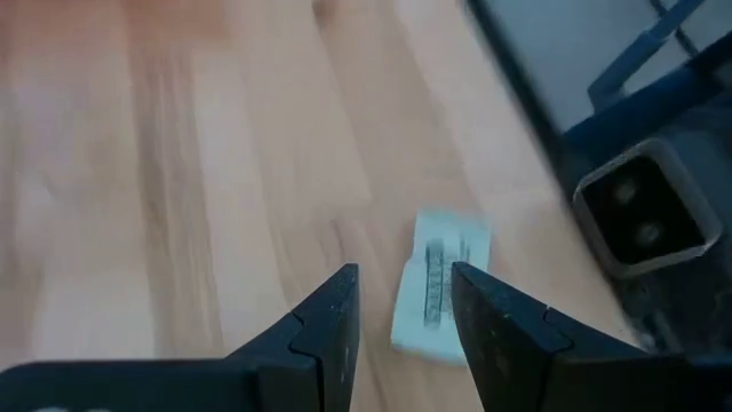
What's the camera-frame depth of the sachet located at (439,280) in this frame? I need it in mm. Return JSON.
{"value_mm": 155}
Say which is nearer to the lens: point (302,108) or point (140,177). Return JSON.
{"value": "point (140,177)"}
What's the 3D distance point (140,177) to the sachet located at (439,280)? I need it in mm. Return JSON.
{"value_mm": 134}
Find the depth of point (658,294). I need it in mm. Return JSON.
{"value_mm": 148}
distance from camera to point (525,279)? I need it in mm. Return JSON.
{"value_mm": 163}
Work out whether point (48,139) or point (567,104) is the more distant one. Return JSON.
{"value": "point (567,104)"}
